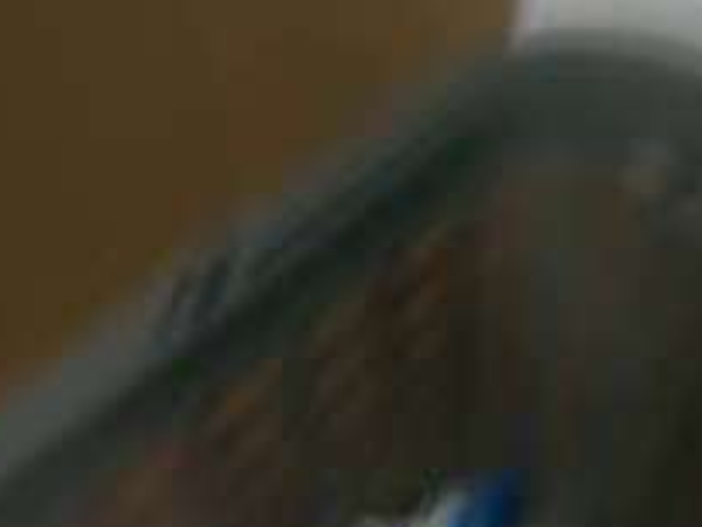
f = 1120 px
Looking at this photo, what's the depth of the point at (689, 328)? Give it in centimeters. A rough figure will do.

38cm

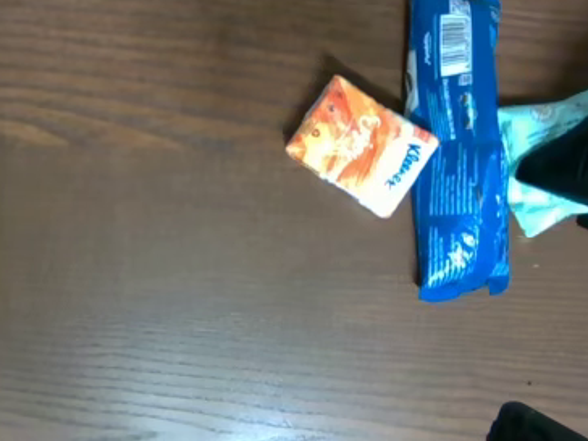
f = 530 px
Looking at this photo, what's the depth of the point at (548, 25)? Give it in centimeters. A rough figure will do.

35cm

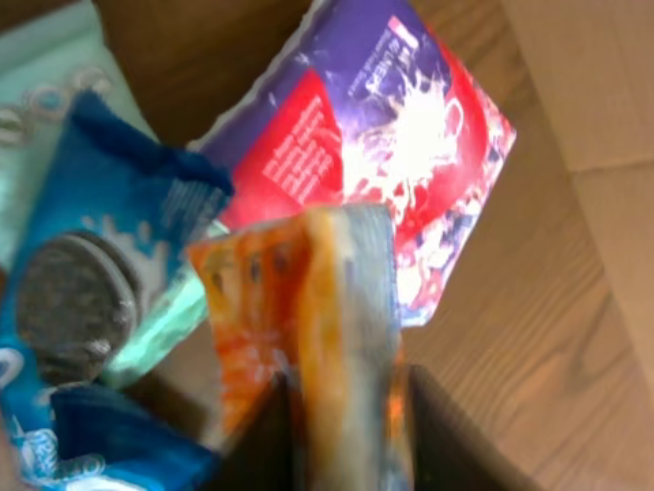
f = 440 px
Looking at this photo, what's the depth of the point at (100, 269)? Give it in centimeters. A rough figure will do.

14cm

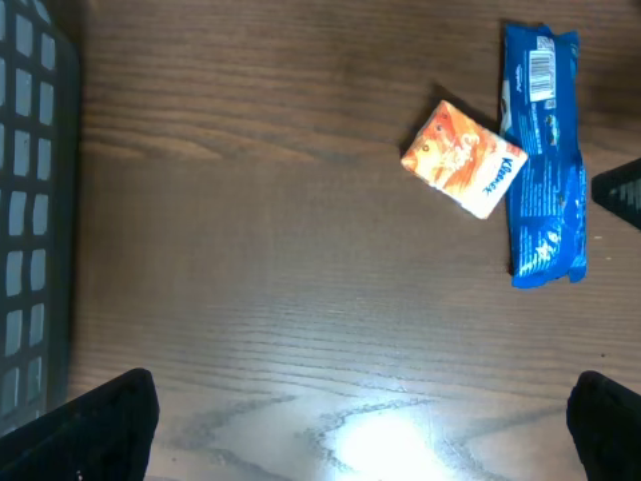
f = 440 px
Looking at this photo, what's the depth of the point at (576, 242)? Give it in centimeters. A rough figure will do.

29cm

